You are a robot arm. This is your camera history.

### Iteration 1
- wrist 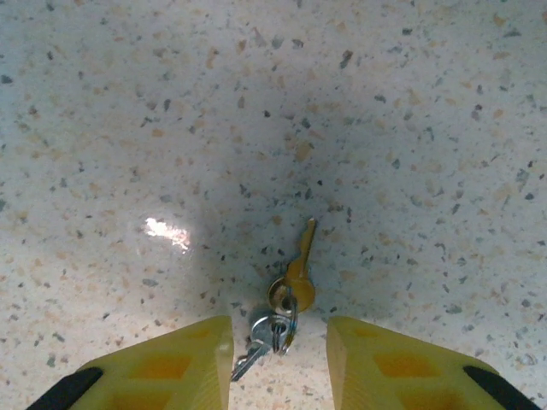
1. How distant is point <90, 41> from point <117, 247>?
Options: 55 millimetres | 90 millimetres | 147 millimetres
55 millimetres
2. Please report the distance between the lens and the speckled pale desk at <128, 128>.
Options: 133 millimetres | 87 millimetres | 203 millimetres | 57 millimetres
87 millimetres
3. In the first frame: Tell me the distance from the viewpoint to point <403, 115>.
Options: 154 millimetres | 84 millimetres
84 millimetres

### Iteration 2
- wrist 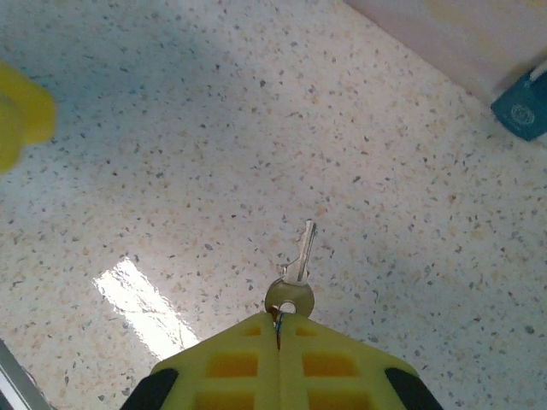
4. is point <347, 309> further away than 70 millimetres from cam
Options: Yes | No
Yes
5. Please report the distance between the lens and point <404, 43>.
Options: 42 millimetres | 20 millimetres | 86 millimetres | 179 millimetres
179 millimetres

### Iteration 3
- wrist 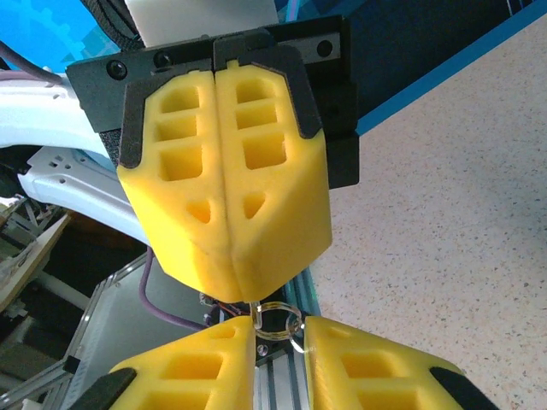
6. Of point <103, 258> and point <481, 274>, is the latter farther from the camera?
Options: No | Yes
No
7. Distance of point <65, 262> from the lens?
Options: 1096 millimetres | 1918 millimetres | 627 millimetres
1918 millimetres
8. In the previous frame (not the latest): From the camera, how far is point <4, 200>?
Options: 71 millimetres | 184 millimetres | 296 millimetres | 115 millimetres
184 millimetres
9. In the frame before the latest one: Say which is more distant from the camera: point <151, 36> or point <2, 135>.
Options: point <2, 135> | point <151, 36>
point <151, 36>
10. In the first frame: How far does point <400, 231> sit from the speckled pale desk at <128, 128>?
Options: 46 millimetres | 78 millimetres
78 millimetres
